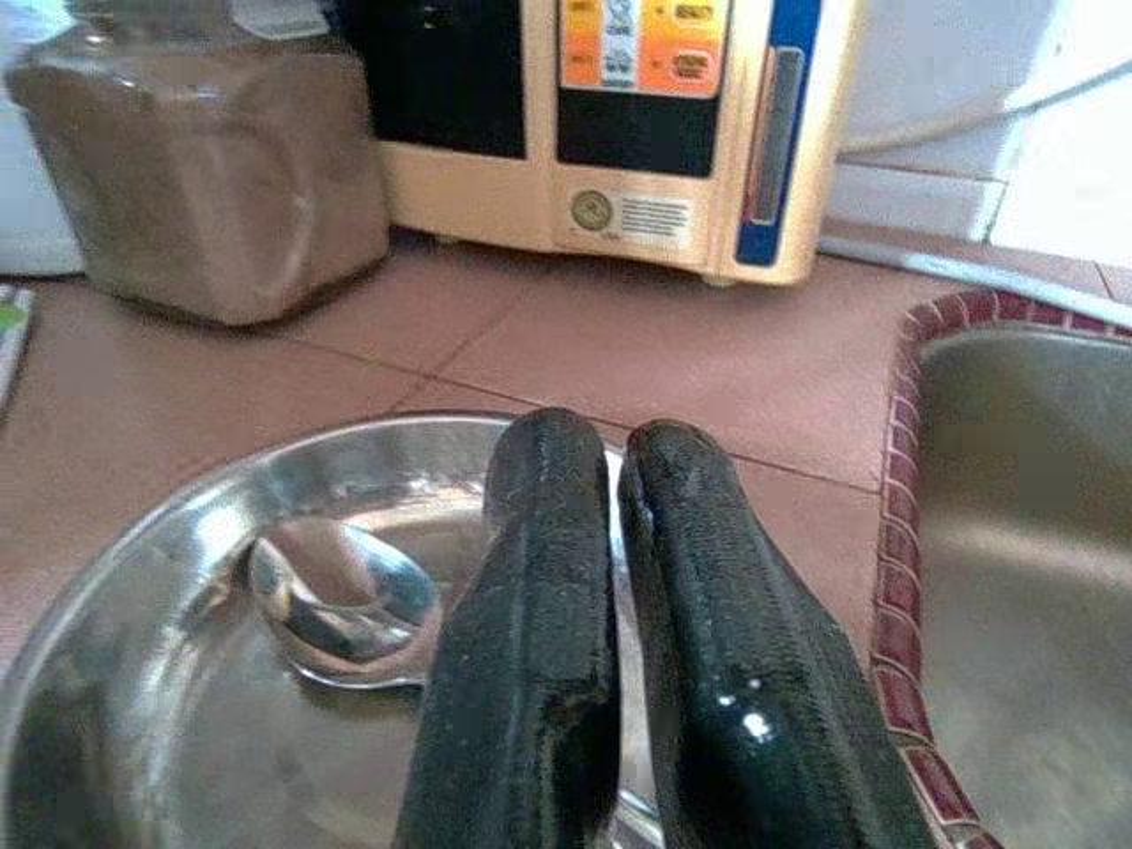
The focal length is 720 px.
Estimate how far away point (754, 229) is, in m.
0.317
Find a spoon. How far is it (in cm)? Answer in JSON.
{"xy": [347, 605], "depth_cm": 19.3}
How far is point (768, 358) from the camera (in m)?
0.321
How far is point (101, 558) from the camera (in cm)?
17.0
